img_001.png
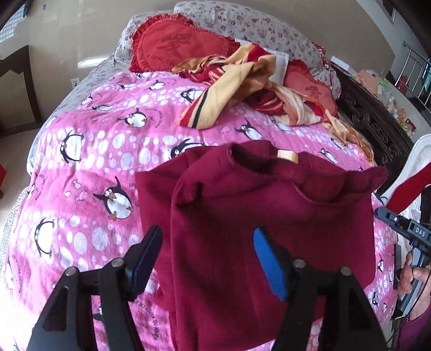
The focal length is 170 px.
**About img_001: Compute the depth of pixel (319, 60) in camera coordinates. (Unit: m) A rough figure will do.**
0.74 m

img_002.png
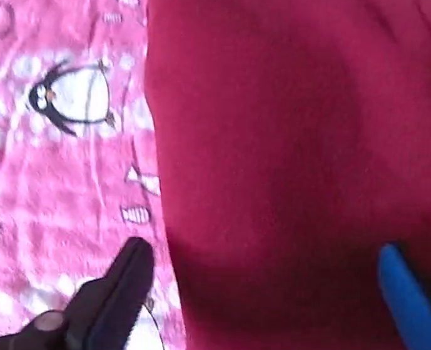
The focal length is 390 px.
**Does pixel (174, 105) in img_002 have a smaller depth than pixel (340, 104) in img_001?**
yep

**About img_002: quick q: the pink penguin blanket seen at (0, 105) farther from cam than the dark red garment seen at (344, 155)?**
yep

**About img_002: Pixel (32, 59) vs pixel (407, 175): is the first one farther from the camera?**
yep

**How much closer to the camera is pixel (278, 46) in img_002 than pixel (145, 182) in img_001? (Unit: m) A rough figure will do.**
0.03 m

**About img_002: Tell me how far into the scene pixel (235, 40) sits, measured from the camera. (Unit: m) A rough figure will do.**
0.14 m

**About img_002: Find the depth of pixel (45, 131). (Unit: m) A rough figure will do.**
0.20 m

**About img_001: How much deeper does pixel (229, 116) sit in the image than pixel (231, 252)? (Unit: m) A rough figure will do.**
0.13 m

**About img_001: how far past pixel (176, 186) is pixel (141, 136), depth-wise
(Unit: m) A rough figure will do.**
0.06 m

